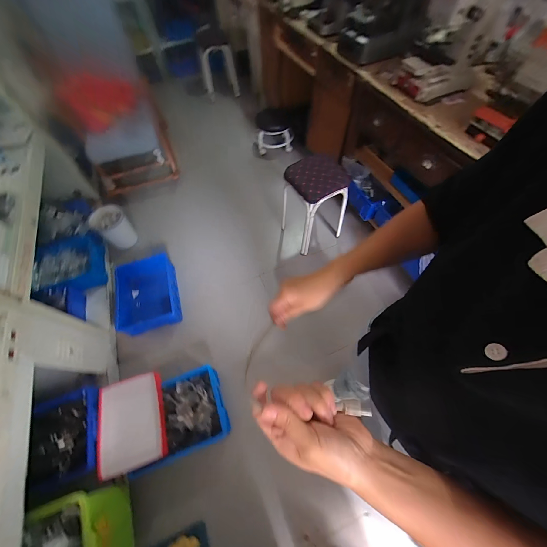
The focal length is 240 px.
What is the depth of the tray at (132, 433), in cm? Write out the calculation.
Opposite edges: (131, 377), (131, 472)
Actual size ≈ 40.1 cm
Size in the image = 472 − 377 = 95 px
Depth = focal length × actual size ÷ size in the image = 240 × 40.1 ÷ 95 = 101.3 cm
